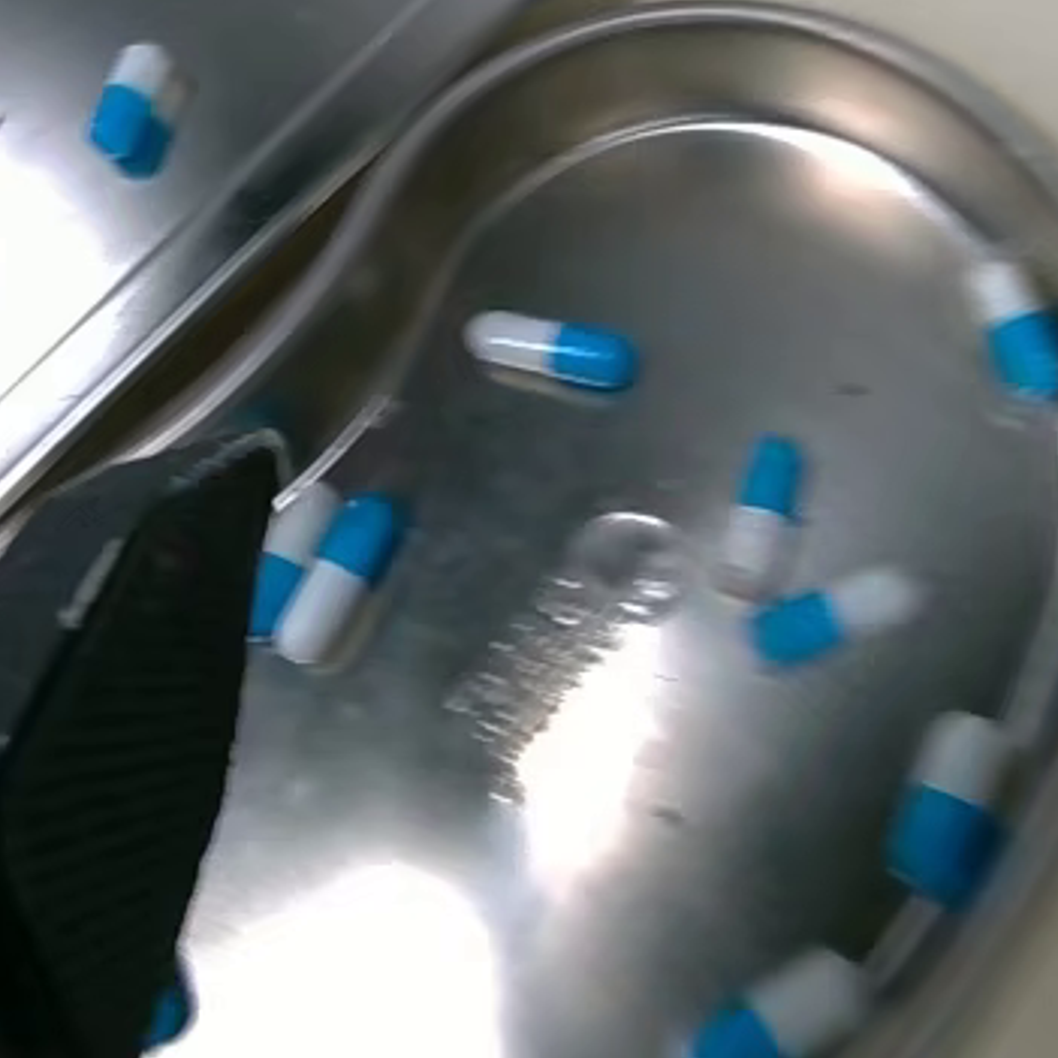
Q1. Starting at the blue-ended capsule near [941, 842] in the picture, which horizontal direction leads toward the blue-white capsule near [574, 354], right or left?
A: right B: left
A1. B

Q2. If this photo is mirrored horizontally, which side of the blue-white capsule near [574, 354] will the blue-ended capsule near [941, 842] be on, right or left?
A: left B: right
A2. A

